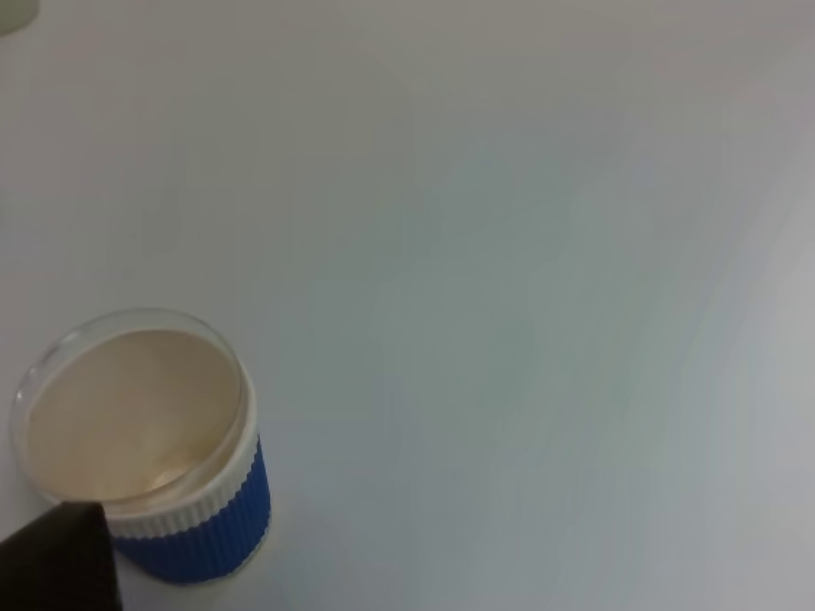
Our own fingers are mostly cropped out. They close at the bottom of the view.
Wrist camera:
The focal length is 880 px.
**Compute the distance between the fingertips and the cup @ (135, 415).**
214 millimeters.

